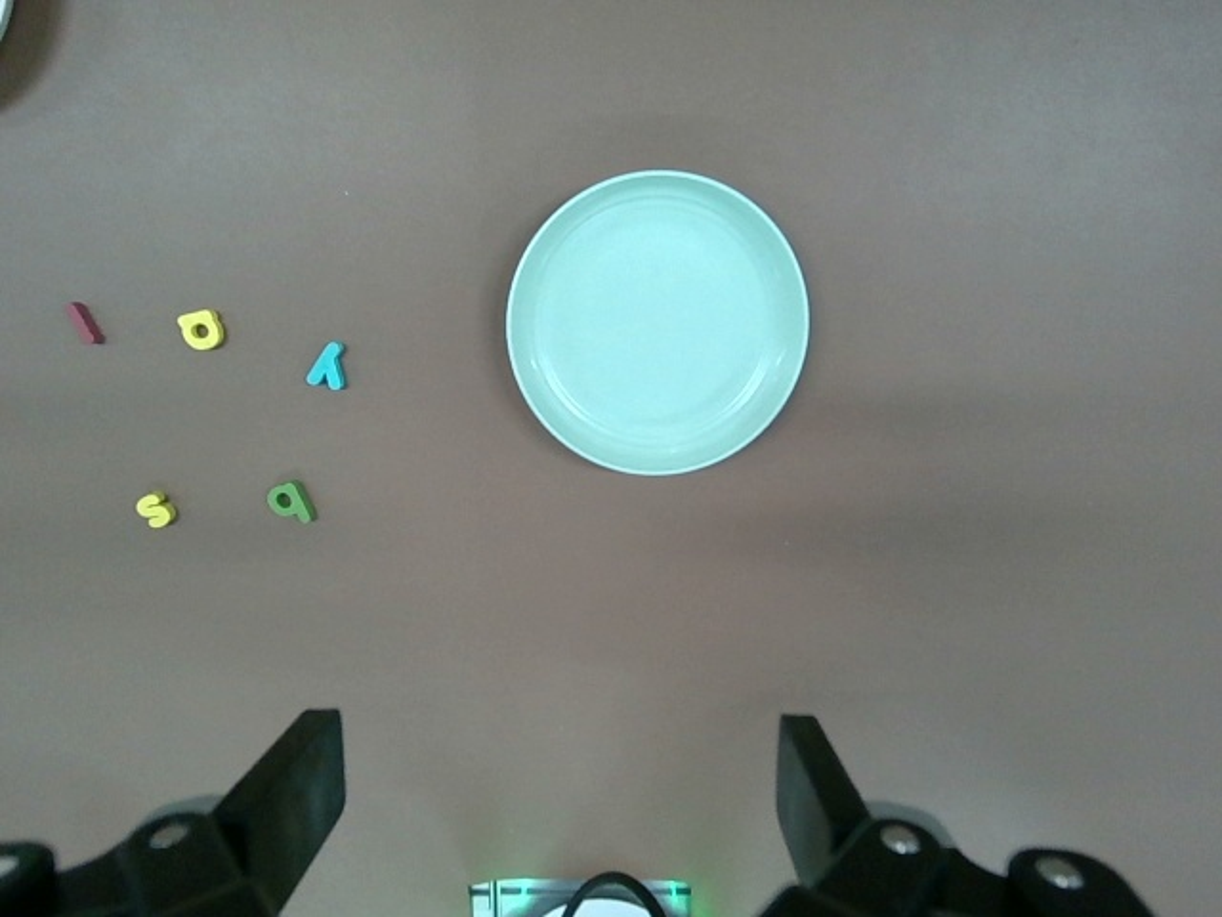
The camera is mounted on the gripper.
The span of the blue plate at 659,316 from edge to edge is 0.198 meters.
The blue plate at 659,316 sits 0.503 meters from the camera.
